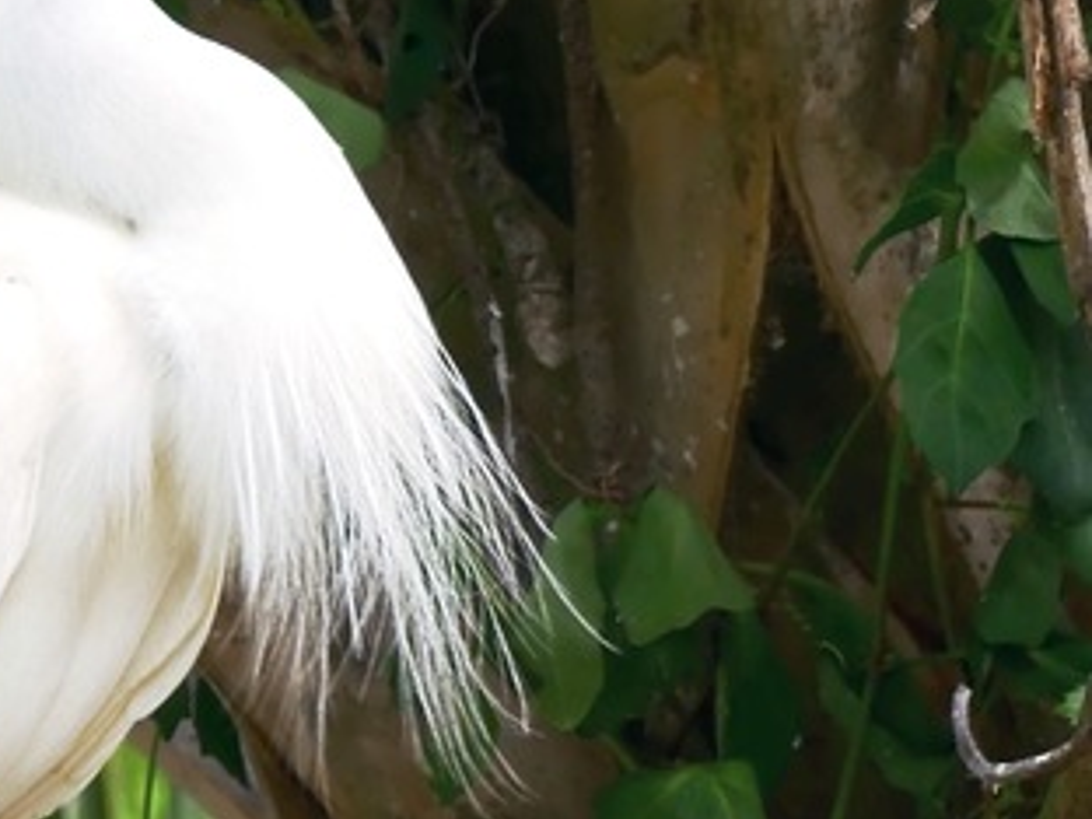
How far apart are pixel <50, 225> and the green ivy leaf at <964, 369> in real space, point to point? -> approx. 0.28 m
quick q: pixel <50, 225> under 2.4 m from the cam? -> yes
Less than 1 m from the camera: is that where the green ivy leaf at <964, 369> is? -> no
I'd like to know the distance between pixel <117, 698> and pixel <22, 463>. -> approx. 0.09 m
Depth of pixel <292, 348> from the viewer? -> approx. 1.49 m
